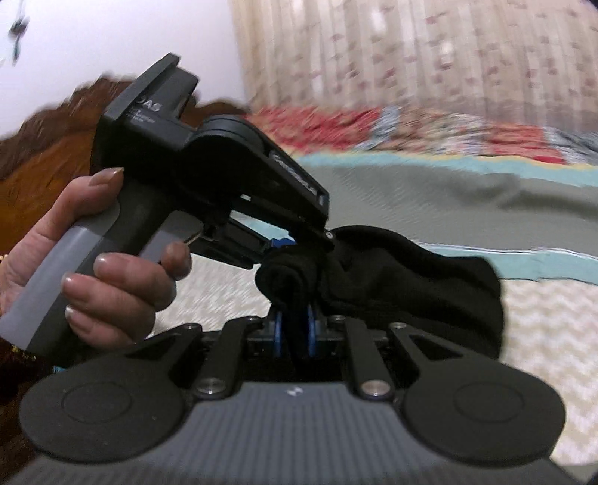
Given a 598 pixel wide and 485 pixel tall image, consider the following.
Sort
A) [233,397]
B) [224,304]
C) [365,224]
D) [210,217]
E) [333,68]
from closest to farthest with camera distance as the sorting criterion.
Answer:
[233,397]
[210,217]
[224,304]
[365,224]
[333,68]

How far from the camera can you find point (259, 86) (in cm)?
128.3

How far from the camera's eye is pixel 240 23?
3.666 ft

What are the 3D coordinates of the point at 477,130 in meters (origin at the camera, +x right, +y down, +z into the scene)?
(0.610, -0.384, 0.746)

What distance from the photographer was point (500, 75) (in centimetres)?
77.6

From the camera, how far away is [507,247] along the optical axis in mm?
357

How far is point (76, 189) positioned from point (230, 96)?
1.369m

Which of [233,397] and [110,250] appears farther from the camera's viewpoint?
[110,250]

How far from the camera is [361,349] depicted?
0.074 metres

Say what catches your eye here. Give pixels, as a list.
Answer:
- pants (411, 284)
- wooden headboard (49, 149)

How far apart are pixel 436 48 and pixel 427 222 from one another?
3.115ft

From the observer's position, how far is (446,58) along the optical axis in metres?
0.872

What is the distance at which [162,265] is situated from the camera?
0.407ft

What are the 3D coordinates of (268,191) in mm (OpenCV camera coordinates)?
(-14, -25, 131)

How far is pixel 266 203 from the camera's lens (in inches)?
5.41

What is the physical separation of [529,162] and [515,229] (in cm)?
21.1

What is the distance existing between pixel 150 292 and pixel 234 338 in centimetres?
5.9
